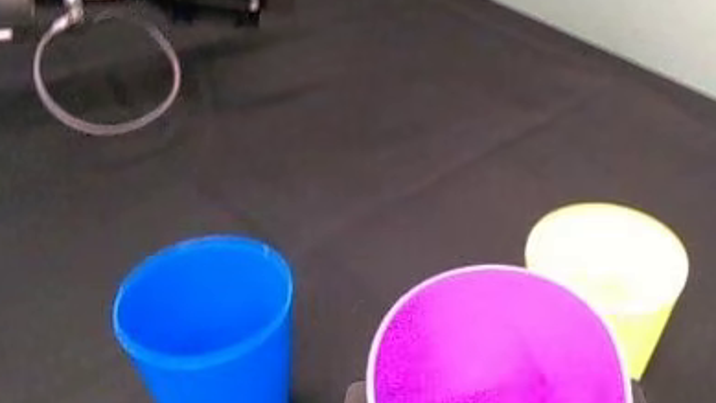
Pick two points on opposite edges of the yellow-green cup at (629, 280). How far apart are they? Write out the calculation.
True size ~ 6.5 cm
Edges: (561, 209), (668, 321)
Apparent size = sqrt((668 - 561)**2 + (321 - 209)**2) = 155 px
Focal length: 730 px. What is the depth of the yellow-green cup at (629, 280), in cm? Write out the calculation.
Distance from the camera = focal length * true size / apparent size = 730 * 6.5 / 155 = 30.6 cm
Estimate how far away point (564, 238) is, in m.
0.305
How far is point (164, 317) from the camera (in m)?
0.288
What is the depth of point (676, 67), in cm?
88.8
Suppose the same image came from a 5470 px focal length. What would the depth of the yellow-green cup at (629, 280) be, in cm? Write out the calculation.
Distance from the camera = focal length * true size / apparent size = 5470 * 6.5 / 155 = 229.4 cm
